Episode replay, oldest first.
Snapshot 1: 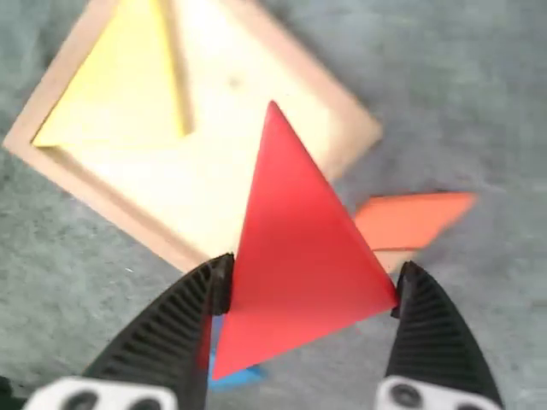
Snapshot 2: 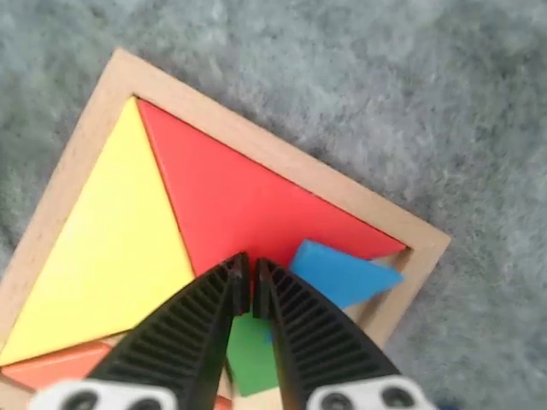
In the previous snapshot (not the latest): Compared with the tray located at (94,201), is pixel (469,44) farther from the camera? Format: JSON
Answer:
{"answer": false}
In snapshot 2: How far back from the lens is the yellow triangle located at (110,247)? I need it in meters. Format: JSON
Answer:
{"answer_m": 0.128}
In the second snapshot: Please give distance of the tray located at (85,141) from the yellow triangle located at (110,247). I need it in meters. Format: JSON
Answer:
{"answer_m": 0.035}
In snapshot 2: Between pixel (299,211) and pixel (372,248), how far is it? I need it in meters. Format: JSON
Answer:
{"answer_m": 0.029}
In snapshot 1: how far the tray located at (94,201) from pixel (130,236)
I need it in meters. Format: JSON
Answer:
{"answer_m": 0.028}
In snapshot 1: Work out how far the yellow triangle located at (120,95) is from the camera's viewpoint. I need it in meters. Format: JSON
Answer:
{"answer_m": 0.170}
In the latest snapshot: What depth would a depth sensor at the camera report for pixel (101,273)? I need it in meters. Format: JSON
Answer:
{"answer_m": 0.129}
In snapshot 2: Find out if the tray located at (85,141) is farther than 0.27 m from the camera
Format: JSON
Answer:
{"answer": false}
